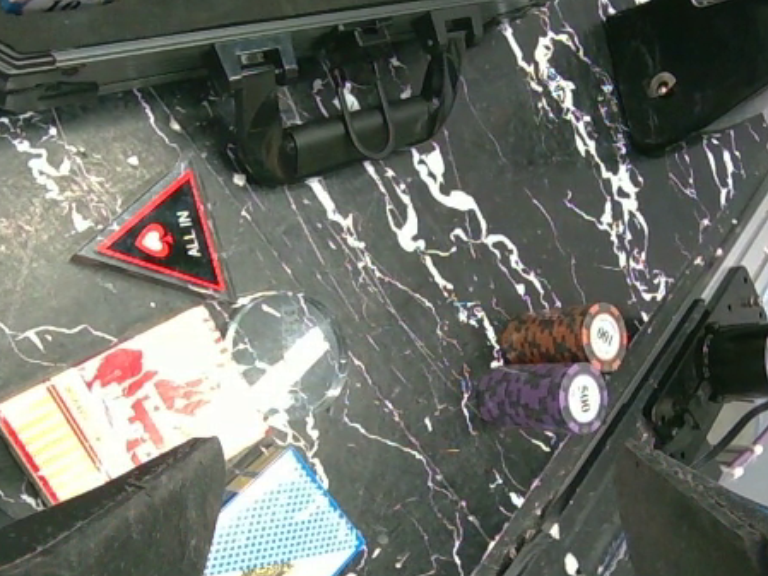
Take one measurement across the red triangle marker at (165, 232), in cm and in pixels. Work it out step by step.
Actual size ~ 5.5 cm
Edge pixels: (153, 277), (185, 164)
Apparent size = sqrt((185 - 153)**2 + (277 - 164)**2) = 117 px
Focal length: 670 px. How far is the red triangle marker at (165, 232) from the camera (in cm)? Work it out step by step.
Distance from the camera = focal length * actual size / apparent size = 670 * 5.5 / 117 = 31.5 cm
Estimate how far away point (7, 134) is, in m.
0.264
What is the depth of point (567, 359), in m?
0.386
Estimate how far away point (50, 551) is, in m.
0.082
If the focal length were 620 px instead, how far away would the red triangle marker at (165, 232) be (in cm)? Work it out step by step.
Distance from the camera = focal length * actual size / apparent size = 620 * 5.5 / 117 = 29.1 cm
